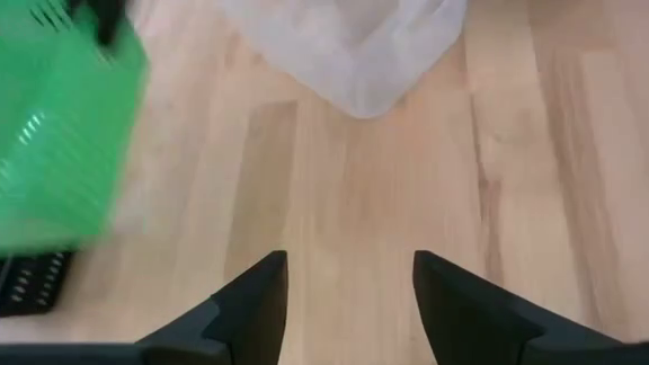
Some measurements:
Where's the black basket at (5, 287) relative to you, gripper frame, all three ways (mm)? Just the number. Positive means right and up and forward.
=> [-250, -98, 141]
